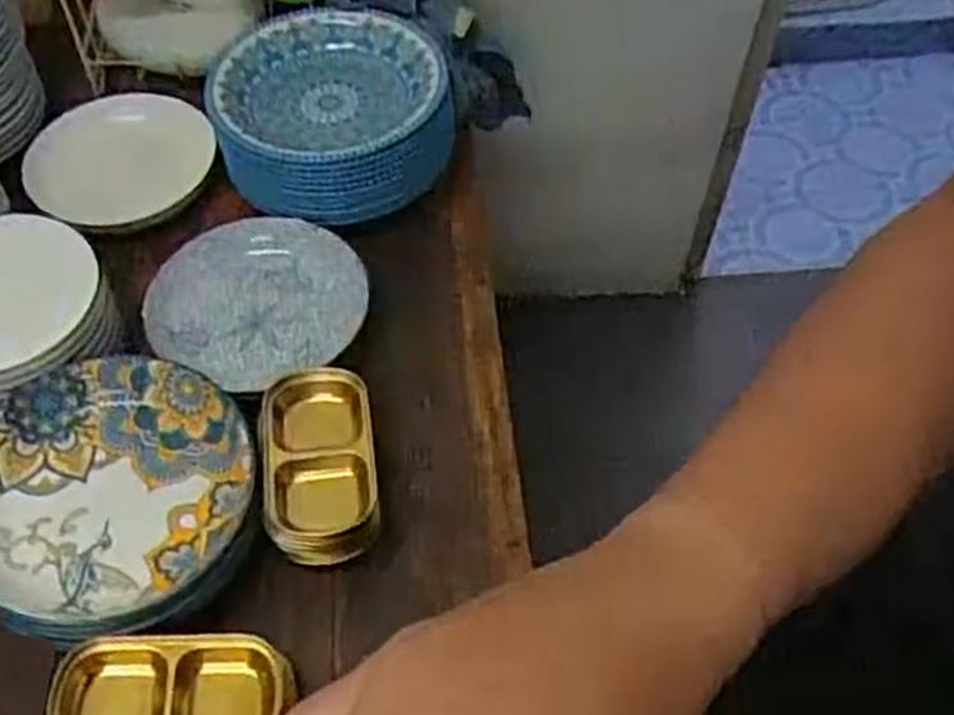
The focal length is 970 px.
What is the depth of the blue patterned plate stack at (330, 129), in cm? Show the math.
Edges: (206, 115), (457, 115)
Physical size ≈ 25.3 cm
Size in pixels = 457 − 206 = 251 px
Depth = focal length × physical size ÷ size in pixels = 970 × 25.3 ÷ 251 = 97.8 cm
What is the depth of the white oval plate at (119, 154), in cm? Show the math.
Edges: (22, 160), (216, 160)
Physical size ≈ 22.9 cm
Size in pixels = 216 − 22 = 194 px
Depth = focal length × physical size ÷ size in pixels = 970 × 22.9 ÷ 194 = 114.5 cm
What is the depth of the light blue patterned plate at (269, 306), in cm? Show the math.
Edges: (142, 304), (370, 304)
Physical size ≈ 21.1 cm
Size in pixels = 370 − 142 = 228 px
Depth = focal length × physical size ÷ size in pixels = 970 × 21.1 ÷ 228 = 89.8 cm
